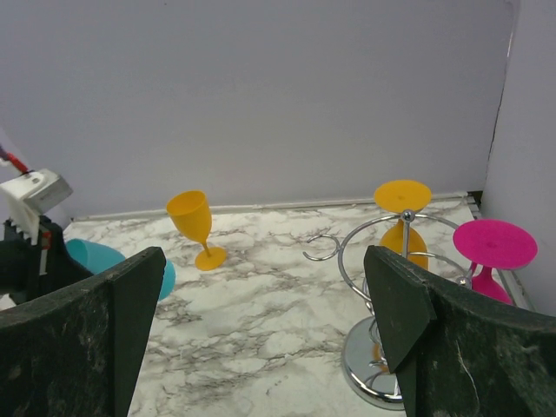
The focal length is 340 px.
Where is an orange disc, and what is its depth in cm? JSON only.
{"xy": [396, 195], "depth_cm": 47.2}
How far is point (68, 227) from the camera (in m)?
1.021
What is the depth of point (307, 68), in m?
0.694
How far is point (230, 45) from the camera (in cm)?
68.8
